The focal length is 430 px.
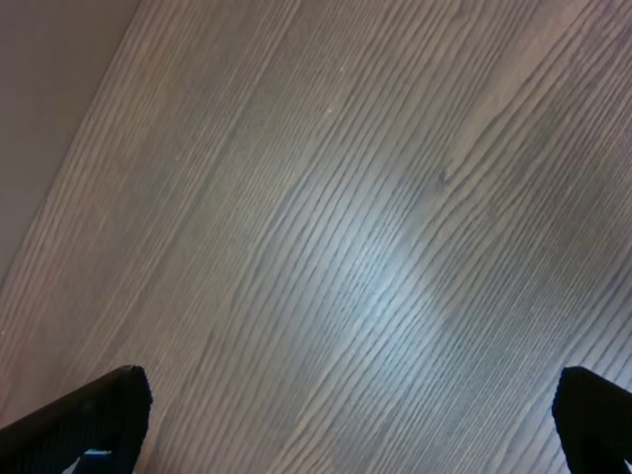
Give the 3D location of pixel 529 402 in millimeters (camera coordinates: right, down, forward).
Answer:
(185, 143, 355)

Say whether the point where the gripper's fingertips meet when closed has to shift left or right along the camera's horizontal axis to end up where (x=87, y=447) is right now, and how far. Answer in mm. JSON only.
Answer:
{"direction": "left", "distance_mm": 47}

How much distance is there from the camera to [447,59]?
0.38 meters

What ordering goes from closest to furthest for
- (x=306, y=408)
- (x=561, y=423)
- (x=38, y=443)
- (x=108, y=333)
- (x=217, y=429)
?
(x=38, y=443)
(x=561, y=423)
(x=306, y=408)
(x=217, y=429)
(x=108, y=333)

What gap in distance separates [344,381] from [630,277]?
0.26m

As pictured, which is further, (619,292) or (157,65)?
(157,65)

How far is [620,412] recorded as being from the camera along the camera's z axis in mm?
69

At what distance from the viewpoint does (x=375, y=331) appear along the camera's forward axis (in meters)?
0.39

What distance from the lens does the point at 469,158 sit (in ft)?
1.22

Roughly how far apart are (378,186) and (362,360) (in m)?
0.16

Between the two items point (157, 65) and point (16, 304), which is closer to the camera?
point (157, 65)

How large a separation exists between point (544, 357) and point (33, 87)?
53.3cm

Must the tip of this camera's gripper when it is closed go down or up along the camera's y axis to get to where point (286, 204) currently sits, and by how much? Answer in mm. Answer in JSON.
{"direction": "up", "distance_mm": 66}

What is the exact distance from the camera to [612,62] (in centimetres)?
33.8

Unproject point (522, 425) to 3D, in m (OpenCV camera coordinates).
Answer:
(0.179, 0.164, 0.357)

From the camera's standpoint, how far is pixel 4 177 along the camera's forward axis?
449 millimetres

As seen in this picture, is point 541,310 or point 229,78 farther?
point 229,78

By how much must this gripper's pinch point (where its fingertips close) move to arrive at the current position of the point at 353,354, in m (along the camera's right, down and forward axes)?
(0.029, 0.076, 0.305)

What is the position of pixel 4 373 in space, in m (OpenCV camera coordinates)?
(-0.360, 0.158, 0.518)

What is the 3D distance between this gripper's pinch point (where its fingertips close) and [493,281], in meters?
0.31

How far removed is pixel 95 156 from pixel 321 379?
1.125 ft

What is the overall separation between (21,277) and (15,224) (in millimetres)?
64

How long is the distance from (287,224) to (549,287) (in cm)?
24.3

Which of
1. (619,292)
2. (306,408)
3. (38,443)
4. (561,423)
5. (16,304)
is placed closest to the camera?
(38,443)

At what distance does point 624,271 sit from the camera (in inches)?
13.16

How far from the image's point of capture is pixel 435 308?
379mm

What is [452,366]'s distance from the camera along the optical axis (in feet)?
1.23
